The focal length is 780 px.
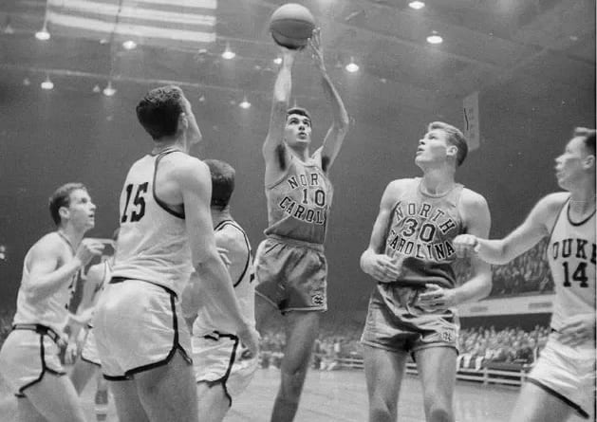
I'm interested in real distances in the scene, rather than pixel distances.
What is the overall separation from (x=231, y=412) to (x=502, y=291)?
481cm

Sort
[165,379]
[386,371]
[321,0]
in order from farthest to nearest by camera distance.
[321,0] > [386,371] > [165,379]

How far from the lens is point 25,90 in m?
12.4

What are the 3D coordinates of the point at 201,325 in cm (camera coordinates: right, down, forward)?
(-37, 44, 300)

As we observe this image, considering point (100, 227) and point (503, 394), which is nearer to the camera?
point (503, 394)

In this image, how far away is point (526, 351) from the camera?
29.6 ft

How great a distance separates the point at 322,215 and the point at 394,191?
720 mm

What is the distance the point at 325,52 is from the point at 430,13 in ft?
6.47

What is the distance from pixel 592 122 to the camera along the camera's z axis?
571 centimetres

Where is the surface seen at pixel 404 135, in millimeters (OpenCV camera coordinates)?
(1516, -1083, 11055)

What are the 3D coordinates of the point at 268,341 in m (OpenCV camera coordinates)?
(-0.53, 2.27, 13.41)

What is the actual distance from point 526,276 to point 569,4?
3.09m

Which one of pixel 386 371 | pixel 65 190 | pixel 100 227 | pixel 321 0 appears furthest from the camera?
pixel 100 227

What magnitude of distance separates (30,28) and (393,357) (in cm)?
1030

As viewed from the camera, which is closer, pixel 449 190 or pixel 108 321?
pixel 108 321

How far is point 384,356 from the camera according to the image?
3170 mm

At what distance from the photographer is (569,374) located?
2.49 metres

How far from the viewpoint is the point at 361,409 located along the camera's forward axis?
7.02m

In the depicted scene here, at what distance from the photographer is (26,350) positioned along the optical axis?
3596 mm

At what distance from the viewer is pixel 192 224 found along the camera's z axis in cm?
222

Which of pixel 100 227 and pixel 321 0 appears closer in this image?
pixel 321 0

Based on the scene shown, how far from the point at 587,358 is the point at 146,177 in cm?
151

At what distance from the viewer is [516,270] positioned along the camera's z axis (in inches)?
368
